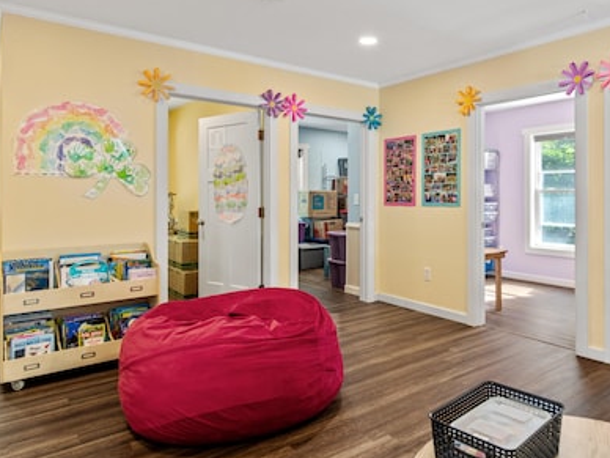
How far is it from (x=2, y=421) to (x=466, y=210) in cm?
379

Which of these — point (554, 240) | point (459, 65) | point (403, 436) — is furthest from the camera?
point (554, 240)

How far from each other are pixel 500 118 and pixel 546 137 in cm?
81

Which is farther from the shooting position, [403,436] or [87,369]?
[87,369]

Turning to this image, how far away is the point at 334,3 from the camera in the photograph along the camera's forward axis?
3.10 metres

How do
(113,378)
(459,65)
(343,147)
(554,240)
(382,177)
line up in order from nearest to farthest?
(113,378) → (459,65) → (382,177) → (554,240) → (343,147)

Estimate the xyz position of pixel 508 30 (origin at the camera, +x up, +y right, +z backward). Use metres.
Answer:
(1.59, 1.64, -3.46)

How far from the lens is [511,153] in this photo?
6.71 meters

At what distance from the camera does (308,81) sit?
4.84 meters

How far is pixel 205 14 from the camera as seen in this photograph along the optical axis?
11.2 ft

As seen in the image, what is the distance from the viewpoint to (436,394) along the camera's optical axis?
2900mm

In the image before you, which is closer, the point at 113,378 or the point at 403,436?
the point at 403,436

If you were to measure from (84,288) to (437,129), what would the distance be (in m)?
3.42

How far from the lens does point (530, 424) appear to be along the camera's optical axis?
4.14ft

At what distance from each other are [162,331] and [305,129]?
6.60 meters

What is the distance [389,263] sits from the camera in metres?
5.31

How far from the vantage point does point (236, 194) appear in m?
4.90

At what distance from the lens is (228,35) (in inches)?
152

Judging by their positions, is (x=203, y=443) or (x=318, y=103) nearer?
(x=203, y=443)

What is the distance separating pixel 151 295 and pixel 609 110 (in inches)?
144

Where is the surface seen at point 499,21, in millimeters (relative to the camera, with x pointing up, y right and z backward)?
(1573, 1475, -3276)

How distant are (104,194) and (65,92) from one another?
79 centimetres

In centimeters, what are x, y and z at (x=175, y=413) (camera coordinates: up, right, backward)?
(-88, -60, -239)
